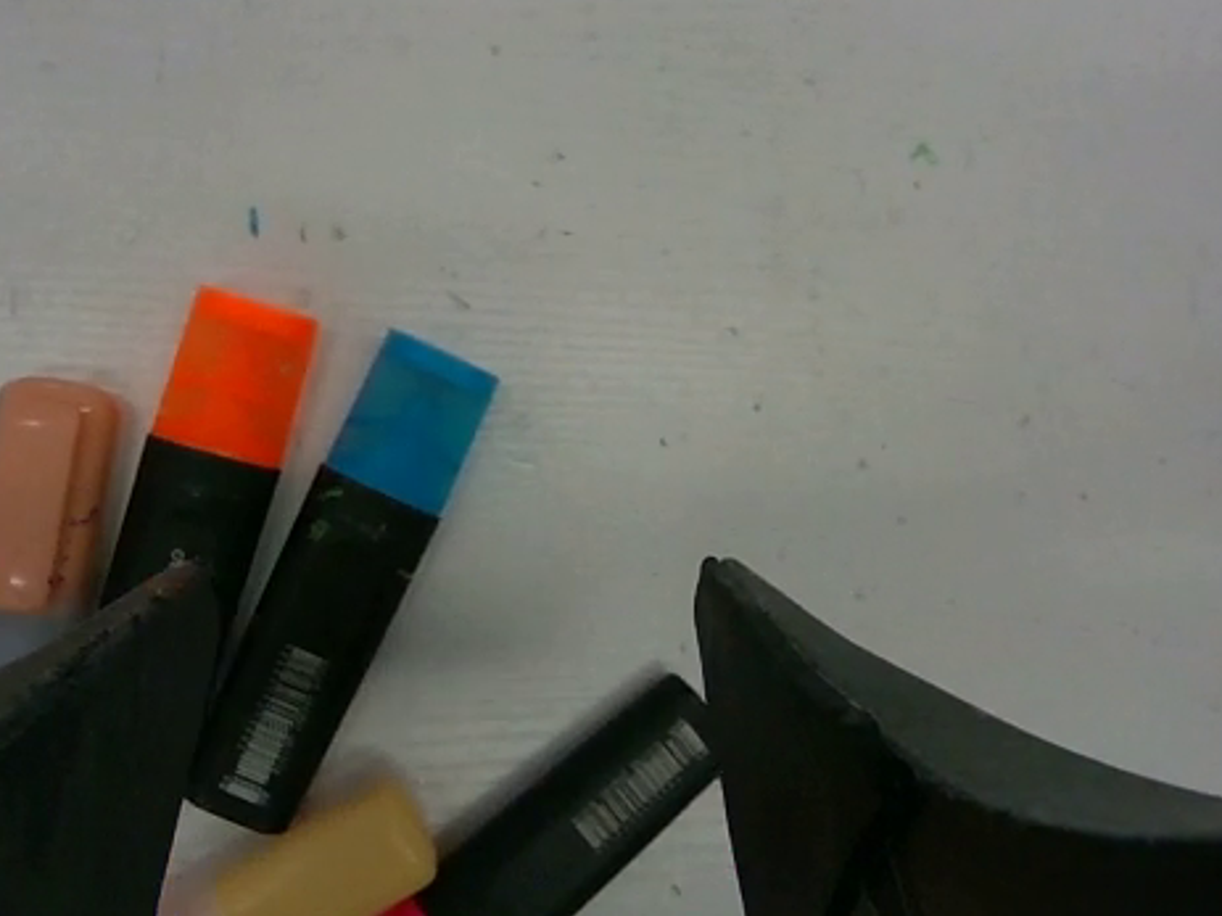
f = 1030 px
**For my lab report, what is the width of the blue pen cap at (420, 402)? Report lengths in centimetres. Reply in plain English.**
The true width of the blue pen cap at (420, 402) is 2.6 cm.

